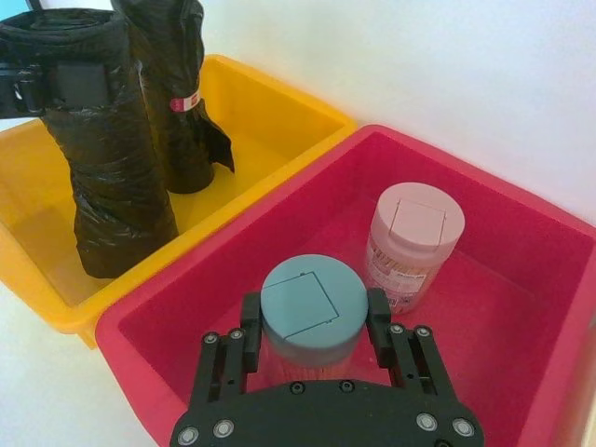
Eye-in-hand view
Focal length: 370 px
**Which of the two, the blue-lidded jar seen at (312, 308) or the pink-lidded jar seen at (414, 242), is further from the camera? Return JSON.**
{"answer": "pink-lidded jar"}

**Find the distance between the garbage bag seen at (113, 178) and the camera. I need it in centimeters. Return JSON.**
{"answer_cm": 21.2}

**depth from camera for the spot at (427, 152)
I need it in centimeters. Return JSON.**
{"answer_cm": 27.0}

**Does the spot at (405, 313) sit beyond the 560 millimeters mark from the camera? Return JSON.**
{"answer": false}

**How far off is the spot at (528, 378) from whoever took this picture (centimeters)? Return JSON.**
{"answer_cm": 18.1}

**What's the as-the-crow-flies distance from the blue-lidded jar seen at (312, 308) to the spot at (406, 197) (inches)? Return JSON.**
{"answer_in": 3.7}

